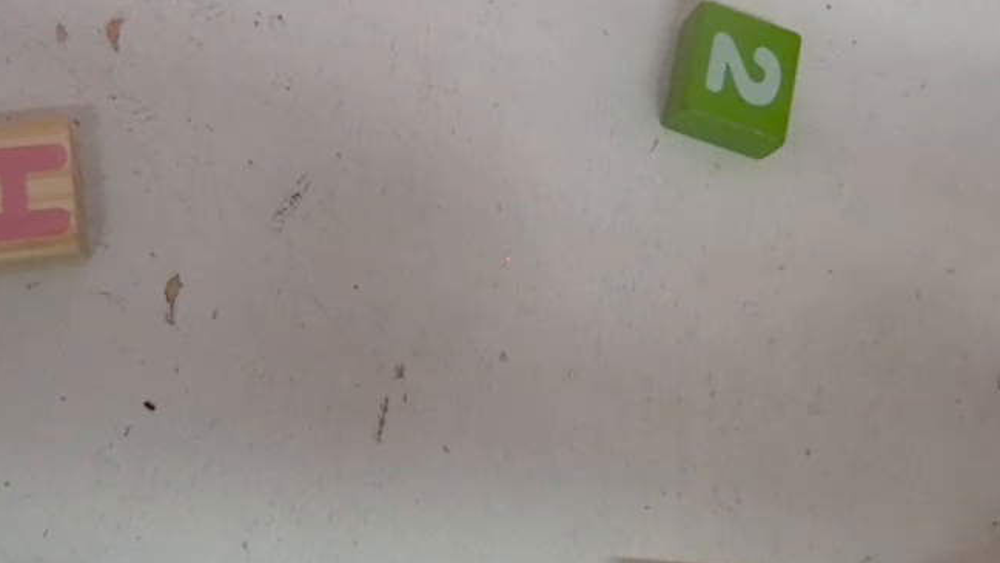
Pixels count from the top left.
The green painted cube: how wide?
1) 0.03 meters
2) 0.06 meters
1
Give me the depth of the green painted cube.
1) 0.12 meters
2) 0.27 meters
2
